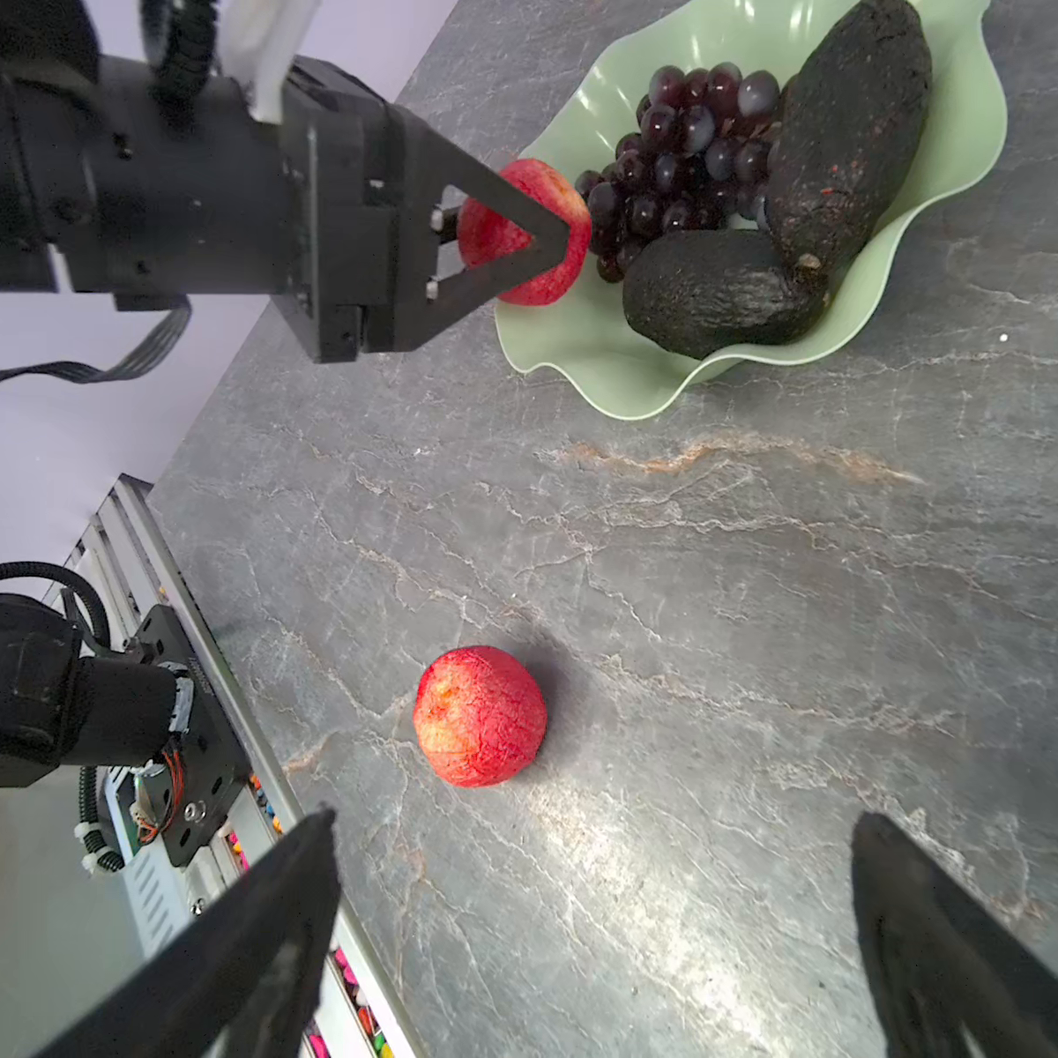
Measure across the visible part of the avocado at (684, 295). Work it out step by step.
Physical span ≈ 7.6 cm
Edges: (624, 307), (792, 275)
Span in pixels = √((792 − 624)² + (307 − 275)²) = 171 px
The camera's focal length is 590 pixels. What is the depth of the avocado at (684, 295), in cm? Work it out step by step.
Distance = focal length × physical span ÷ span in pixels = 590 × 7.6 ÷ 171 = 26.2 cm
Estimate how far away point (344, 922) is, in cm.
29.8
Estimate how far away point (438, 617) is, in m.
0.334
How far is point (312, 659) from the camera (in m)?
0.377
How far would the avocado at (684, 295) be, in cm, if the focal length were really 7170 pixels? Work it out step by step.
Distance = focal length × physical span ÷ span in pixels = 7170 × 7.6 ÷ 171 = 318.7 cm
